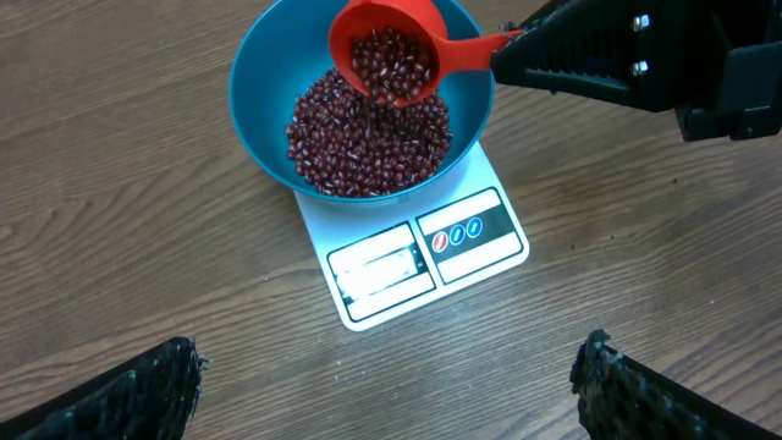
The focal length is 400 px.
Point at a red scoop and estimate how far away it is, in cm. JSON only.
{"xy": [411, 20], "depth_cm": 19.0}
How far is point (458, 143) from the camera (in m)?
0.281
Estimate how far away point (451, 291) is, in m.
0.295
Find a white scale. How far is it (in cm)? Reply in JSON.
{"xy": [406, 249], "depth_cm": 30.1}
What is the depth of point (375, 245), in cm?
30.1
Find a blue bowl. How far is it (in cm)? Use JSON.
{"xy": [284, 56], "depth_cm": 29.0}
